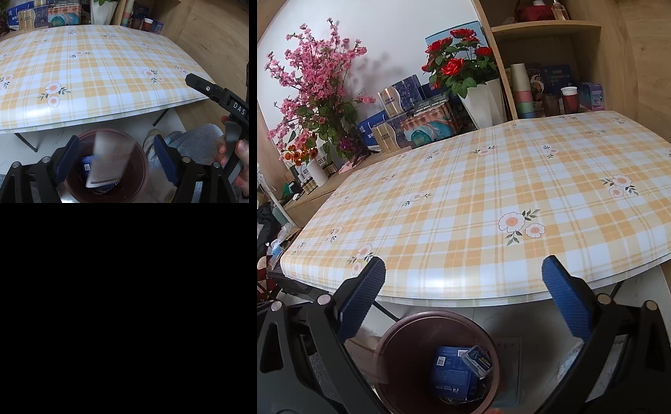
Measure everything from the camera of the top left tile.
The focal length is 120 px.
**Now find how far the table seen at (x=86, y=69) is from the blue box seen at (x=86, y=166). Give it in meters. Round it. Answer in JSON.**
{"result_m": 0.38}

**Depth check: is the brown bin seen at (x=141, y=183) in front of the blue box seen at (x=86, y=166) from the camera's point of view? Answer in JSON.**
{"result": true}

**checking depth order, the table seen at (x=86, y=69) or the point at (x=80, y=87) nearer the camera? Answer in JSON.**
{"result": "point at (x=80, y=87)"}

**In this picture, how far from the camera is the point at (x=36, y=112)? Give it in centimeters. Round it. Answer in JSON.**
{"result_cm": 18}

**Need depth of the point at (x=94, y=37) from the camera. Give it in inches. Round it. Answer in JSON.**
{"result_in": 17}

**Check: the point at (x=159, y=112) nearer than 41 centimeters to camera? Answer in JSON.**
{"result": false}

